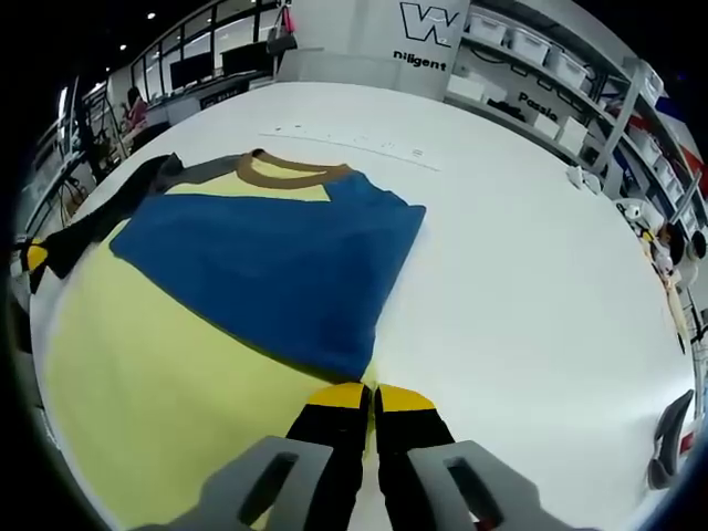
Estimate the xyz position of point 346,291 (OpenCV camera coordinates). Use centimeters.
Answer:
(-1.2, 0.8, 13.6)

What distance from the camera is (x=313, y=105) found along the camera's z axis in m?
0.418

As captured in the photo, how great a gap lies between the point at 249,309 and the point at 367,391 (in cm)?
8.7

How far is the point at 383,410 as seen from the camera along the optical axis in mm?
82

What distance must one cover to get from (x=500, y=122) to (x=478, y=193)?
218.8cm

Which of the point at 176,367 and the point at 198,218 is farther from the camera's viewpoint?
the point at 198,218

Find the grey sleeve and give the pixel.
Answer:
(105, 216)

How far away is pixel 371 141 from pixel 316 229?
22.1 cm

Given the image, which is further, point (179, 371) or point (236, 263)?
point (236, 263)

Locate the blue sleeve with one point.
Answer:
(277, 260)

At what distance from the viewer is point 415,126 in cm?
37.9

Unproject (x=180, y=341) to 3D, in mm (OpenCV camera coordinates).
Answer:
(-126, 43, 116)

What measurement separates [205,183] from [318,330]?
0.230 metres

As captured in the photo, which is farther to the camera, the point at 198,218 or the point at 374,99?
the point at 374,99

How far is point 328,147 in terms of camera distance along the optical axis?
0.912 feet

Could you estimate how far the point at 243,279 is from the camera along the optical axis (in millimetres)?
139

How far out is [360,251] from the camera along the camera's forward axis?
150 mm

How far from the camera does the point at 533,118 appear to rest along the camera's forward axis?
48.58 inches

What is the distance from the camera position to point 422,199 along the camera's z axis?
0.226 metres
